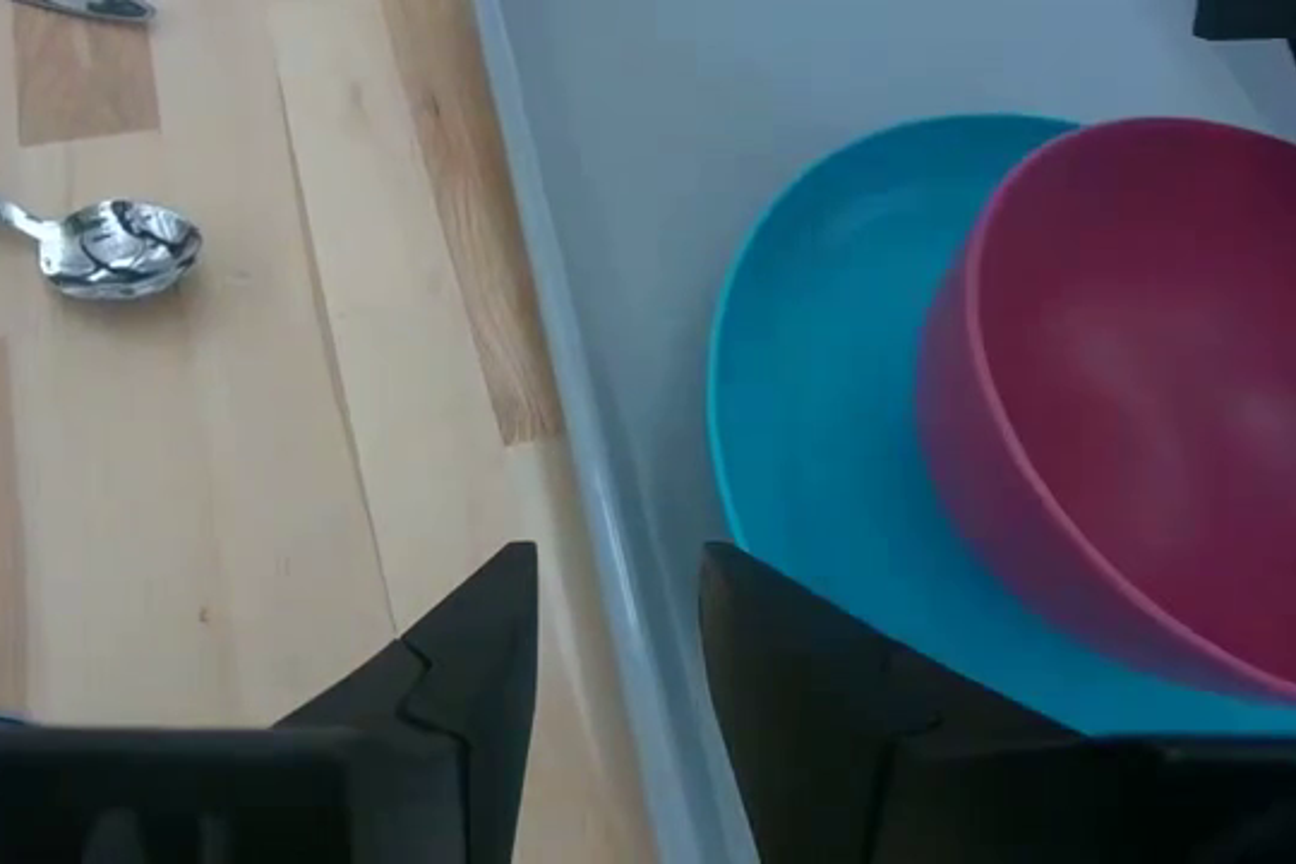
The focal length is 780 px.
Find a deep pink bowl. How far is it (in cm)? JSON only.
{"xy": [1114, 382], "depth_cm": 24.4}
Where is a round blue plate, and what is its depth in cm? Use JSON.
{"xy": [834, 514], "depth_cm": 24.1}
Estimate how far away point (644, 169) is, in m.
0.291
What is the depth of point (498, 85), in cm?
28.2
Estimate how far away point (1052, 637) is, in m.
0.237
